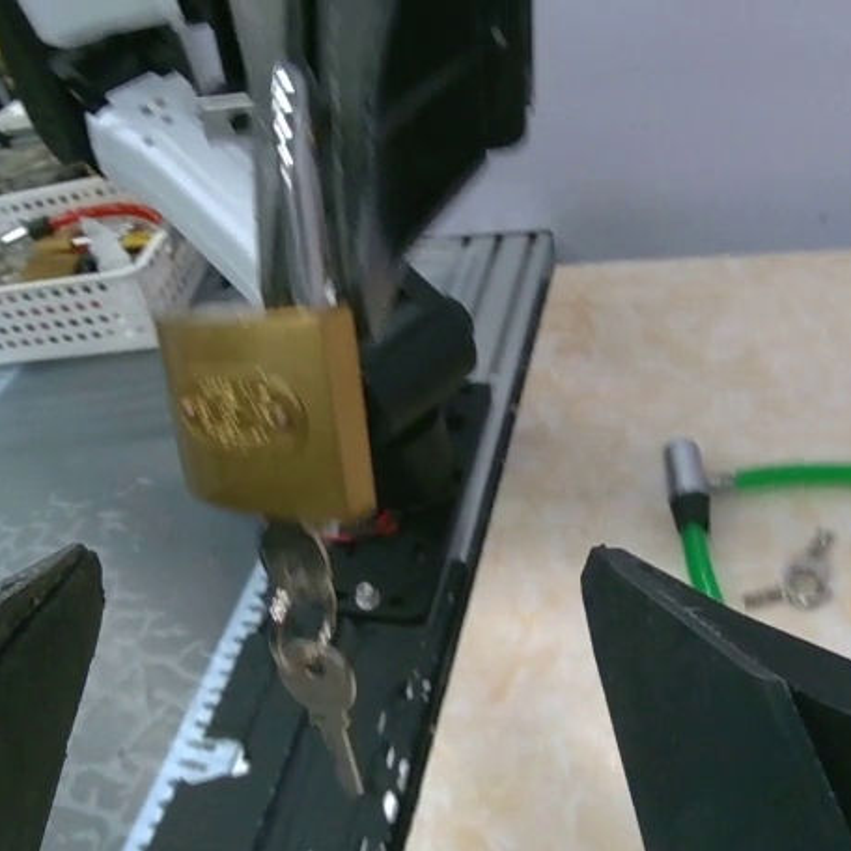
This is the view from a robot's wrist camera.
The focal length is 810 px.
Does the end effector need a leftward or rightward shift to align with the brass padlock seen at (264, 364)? Left
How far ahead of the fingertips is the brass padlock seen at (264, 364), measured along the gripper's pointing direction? 6 millimeters
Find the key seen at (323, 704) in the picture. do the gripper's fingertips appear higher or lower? Higher
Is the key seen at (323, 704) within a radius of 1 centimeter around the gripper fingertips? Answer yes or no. No
